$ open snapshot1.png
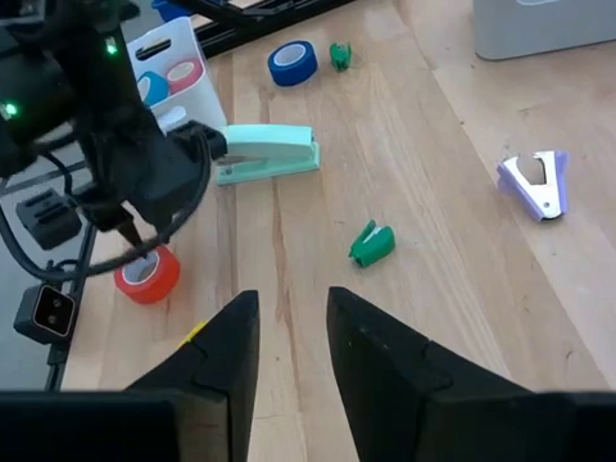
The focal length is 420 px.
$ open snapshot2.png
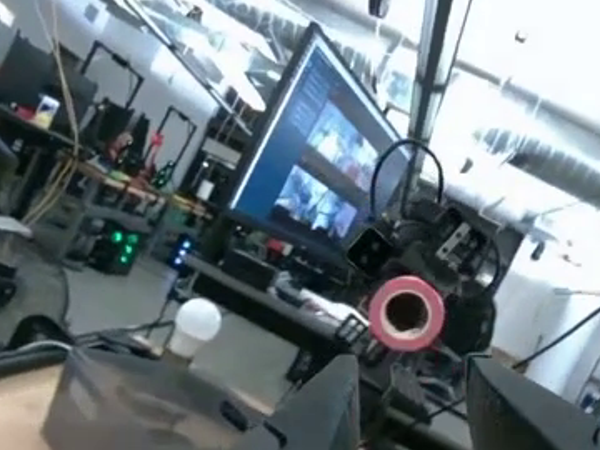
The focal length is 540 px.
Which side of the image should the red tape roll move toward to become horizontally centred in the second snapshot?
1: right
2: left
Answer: 2: left
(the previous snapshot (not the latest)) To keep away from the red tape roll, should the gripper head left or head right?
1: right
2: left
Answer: 1: right
